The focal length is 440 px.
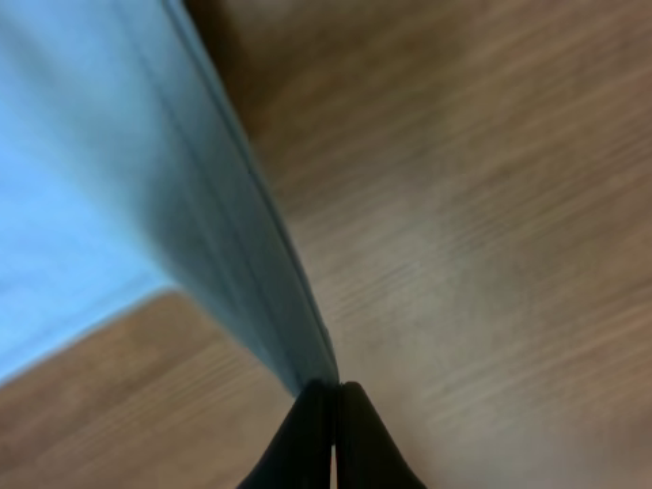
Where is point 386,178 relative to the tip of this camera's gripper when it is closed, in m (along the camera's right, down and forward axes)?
(0.023, -0.060, 0.077)

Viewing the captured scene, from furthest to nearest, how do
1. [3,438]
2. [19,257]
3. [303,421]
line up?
[3,438]
[19,257]
[303,421]

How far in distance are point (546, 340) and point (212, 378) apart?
168 mm

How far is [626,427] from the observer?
10.18 inches

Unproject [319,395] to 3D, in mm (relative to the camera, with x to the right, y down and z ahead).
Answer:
(-1, 28, 82)

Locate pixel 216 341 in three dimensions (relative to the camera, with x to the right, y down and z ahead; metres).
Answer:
(-0.051, 0.045, 0.207)

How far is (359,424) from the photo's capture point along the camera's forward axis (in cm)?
7.1

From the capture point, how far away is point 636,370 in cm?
23.5

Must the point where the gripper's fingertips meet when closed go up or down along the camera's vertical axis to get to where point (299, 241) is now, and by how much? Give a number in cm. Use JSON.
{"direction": "up", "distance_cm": 3.6}

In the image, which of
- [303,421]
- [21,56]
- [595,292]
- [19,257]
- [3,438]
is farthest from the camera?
[3,438]

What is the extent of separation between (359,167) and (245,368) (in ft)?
0.376

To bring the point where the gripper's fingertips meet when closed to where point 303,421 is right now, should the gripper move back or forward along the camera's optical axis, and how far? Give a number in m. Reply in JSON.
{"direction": "back", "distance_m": 0.023}

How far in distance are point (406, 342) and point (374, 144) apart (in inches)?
3.97

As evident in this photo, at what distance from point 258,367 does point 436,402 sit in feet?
0.322

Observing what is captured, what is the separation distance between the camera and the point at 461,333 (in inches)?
8.41

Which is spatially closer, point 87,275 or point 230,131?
point 230,131

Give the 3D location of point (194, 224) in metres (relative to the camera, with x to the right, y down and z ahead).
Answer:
(-0.052, -0.008, 0.175)

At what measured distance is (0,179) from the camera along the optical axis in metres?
0.163

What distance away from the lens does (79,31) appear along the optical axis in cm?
14.0

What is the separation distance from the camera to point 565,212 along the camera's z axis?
184 mm

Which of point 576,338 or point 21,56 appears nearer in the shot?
point 21,56

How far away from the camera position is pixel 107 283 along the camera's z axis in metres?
0.187

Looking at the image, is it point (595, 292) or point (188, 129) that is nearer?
point (188, 129)

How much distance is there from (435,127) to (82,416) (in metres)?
0.221

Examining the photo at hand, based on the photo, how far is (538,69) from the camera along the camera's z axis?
15.5 cm

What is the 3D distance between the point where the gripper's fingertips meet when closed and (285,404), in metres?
0.145

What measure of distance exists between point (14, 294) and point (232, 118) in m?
0.123
